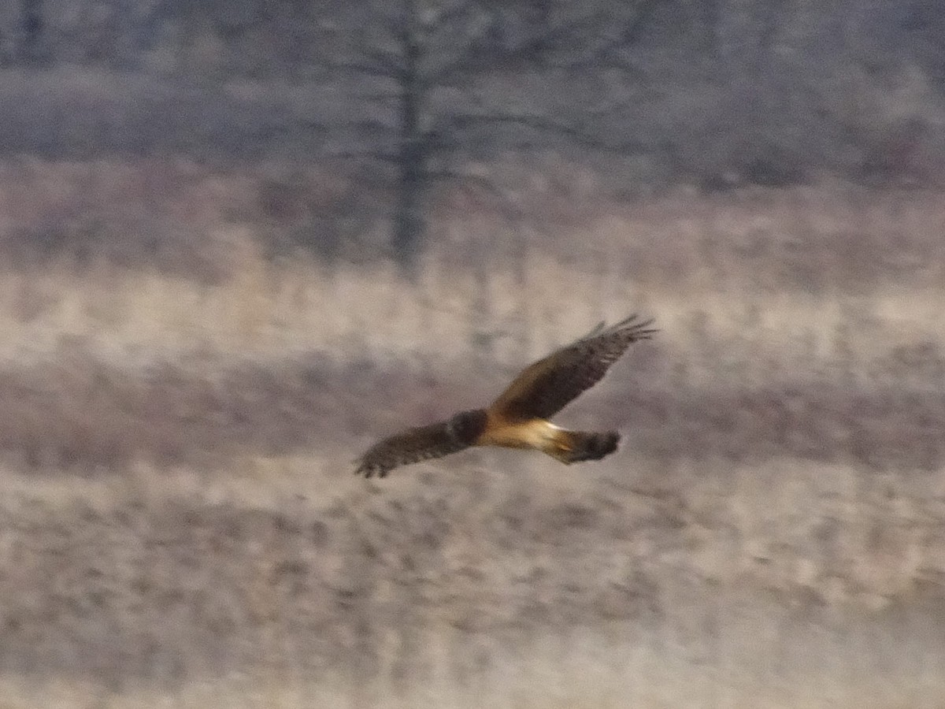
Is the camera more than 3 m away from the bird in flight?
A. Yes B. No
A. Yes
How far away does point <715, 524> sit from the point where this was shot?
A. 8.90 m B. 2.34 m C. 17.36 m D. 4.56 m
D. 4.56 m
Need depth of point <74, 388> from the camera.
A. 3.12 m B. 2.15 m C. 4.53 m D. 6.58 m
C. 4.53 m
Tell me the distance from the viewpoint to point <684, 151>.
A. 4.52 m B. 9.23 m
A. 4.52 m
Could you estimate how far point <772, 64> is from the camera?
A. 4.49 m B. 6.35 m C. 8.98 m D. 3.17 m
A. 4.49 m
